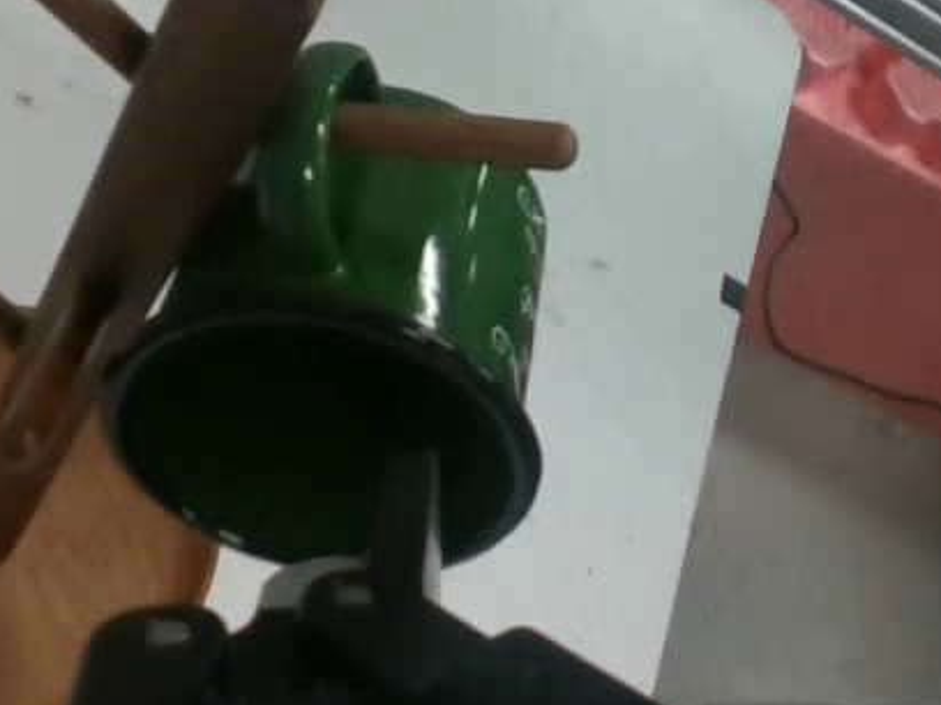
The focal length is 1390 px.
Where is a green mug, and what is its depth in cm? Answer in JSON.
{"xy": [310, 365], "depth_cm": 33.9}
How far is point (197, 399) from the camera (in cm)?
31.6
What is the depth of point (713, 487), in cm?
136.2
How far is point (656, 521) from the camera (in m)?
0.59
